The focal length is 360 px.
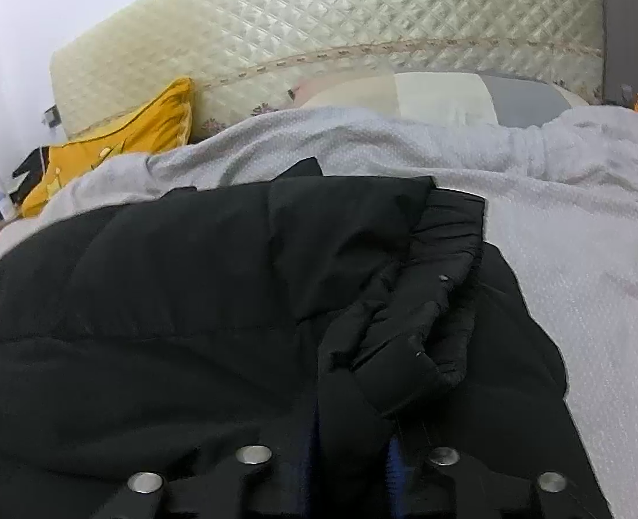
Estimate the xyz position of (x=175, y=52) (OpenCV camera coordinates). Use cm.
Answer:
(-42.1, -60.8, 85.3)

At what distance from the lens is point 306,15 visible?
30.57 inches

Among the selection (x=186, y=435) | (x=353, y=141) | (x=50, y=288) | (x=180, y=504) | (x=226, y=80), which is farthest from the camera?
(x=226, y=80)

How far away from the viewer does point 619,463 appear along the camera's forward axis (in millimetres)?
123

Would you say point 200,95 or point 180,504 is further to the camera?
point 200,95

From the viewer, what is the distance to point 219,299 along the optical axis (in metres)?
0.14

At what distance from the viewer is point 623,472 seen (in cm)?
11.8

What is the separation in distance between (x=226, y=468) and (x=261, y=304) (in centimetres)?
7.1

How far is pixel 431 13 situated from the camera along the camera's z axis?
0.71 m

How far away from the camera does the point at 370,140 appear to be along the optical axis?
0.44 metres

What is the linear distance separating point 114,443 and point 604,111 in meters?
0.73

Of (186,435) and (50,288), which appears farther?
(50,288)

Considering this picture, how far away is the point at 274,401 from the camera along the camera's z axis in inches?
4.69

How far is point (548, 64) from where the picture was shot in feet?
2.32

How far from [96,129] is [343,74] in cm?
85.3

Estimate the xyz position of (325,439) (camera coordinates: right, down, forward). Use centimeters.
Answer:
(0.1, 5.0, 9.0)

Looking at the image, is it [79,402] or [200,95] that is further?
[200,95]

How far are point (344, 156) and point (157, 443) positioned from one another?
1.327 feet

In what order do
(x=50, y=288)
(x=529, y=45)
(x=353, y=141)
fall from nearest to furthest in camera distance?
1. (x=50, y=288)
2. (x=353, y=141)
3. (x=529, y=45)

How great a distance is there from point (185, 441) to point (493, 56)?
1.00 m

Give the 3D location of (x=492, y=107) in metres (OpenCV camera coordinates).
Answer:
(0.298, -0.277, 0.537)

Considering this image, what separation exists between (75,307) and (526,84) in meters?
0.78

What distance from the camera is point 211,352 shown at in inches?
5.17
